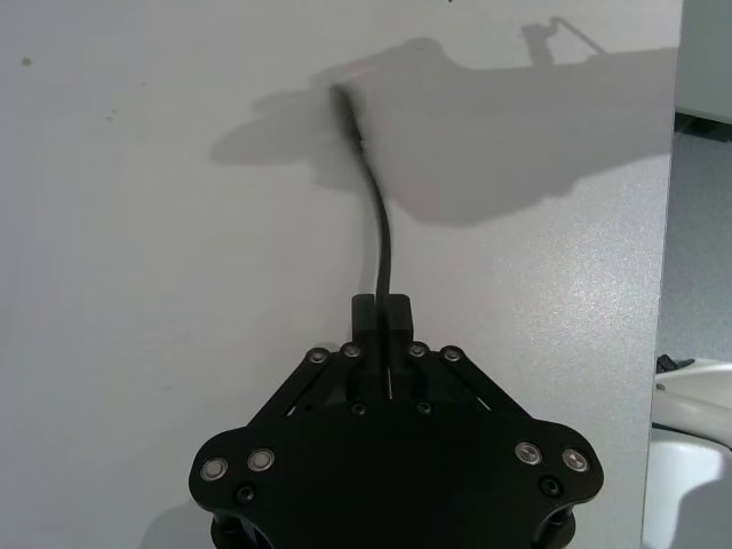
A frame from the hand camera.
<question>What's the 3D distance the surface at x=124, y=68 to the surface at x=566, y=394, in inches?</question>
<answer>10.8 in</answer>
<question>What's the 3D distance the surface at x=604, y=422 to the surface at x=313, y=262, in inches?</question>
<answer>5.3 in</answer>
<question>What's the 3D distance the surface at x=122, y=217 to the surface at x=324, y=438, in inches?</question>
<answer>6.3 in</answer>
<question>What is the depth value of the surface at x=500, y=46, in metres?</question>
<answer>0.241 m</answer>
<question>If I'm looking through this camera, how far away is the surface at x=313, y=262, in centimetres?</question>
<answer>20.4 cm</answer>
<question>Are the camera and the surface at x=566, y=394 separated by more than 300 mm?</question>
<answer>No</answer>
